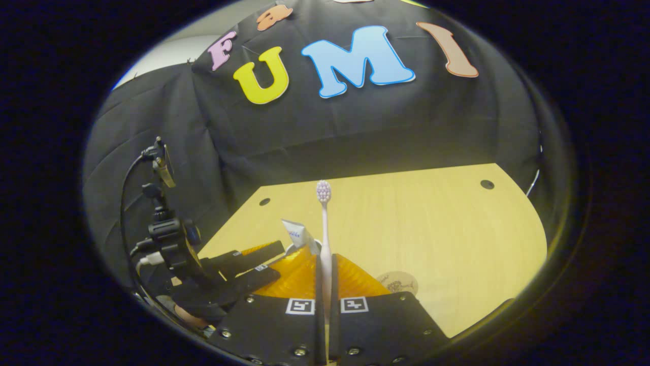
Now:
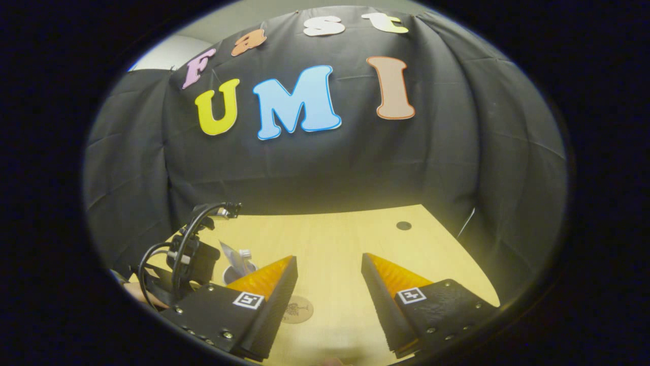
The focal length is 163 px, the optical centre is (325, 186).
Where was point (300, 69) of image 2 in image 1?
[350, 30]
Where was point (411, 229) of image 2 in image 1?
[494, 188]
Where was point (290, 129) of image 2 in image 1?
[358, 84]
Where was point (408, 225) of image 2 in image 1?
[491, 184]
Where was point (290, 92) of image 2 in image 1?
[348, 50]
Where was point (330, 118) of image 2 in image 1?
[402, 72]
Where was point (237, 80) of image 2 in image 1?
[279, 48]
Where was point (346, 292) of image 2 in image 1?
[448, 258]
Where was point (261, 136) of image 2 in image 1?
[323, 94]
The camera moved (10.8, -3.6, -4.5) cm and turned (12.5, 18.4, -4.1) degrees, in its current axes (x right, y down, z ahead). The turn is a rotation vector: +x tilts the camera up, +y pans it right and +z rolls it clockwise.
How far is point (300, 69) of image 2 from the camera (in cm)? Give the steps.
Match in image 1: (350, 30)
Lens distortion: too large to triangulate
Depth ≈ 46.3 cm
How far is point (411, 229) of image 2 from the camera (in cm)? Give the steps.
Match in image 1: (494, 188)
Lens distortion: too large to triangulate
Depth ≈ 47.0 cm
